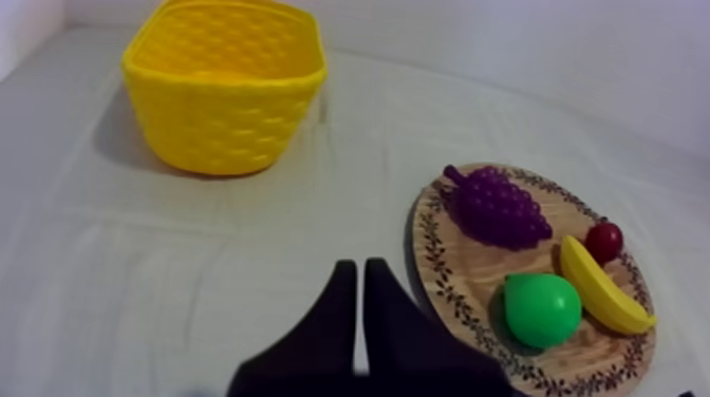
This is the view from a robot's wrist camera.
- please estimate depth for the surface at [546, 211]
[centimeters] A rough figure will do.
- Approx. 48 centimeters
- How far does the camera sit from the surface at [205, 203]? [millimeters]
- Approx. 383 millimeters
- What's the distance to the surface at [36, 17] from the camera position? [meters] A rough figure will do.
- Approx. 0.47 meters
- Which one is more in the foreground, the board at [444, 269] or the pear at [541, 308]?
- The pear
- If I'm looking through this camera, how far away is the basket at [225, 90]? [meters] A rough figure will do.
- Approx. 0.32 meters
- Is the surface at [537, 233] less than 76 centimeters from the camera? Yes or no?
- Yes
